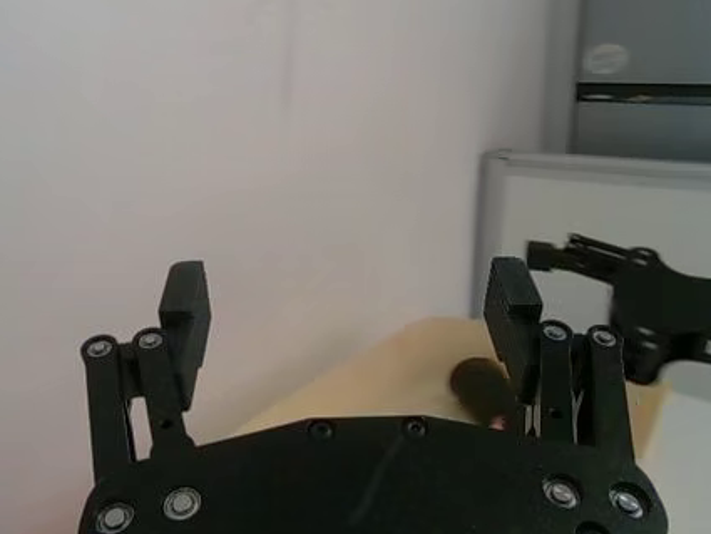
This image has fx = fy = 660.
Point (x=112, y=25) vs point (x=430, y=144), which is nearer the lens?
The closer one is point (x=112, y=25).
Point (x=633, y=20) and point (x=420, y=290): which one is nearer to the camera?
That's point (x=420, y=290).
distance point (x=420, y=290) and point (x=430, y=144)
About 189 millimetres.
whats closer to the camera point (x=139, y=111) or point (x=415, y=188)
Point (x=139, y=111) is nearer.
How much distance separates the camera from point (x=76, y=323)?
Its depth is about 415 millimetres.
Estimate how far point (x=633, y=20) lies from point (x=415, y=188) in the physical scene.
They're about 596 millimetres apart.
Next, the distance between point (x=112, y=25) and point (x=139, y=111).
Roughly 58 millimetres.
